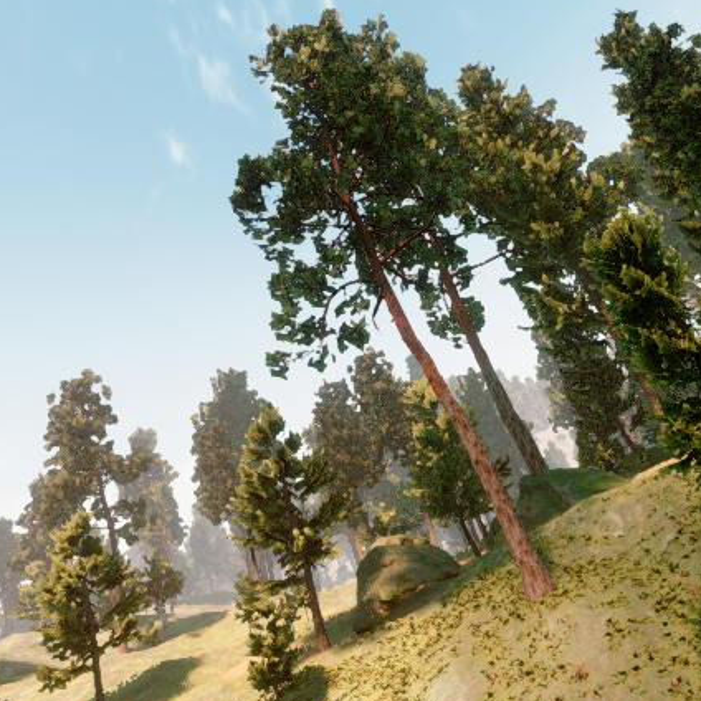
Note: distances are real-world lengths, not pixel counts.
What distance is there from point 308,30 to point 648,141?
32516 mm

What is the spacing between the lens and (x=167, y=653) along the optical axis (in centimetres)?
6020

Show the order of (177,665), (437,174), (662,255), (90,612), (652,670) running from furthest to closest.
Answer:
(177,665), (90,612), (437,174), (652,670), (662,255)

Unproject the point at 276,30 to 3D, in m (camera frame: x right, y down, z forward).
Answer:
(-6.49, -29.32, 46.65)

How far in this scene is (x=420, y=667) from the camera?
28.8 m

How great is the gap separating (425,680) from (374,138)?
35090 mm

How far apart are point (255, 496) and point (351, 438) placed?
1408 inches

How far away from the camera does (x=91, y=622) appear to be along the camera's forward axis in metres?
41.6

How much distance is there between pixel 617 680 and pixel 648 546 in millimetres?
9484

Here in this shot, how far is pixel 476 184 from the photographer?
5016cm

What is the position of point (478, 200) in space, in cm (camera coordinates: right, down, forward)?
(1461, -1709, 5673)

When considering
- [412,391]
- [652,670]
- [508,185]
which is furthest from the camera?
[412,391]

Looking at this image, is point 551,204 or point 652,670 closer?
point 652,670

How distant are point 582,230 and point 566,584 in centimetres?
3295

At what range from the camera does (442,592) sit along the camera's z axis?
3778cm

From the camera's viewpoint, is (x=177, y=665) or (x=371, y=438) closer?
(x=177, y=665)

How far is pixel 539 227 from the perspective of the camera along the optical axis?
153ft

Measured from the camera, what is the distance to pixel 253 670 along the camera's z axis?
29.9 metres

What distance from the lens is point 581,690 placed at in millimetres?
22136

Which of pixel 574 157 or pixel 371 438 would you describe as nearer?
pixel 574 157

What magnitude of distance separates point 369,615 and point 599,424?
121 feet

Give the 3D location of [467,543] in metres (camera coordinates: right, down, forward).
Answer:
(14.62, 22.89, 65.45)

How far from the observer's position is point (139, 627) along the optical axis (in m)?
81.5
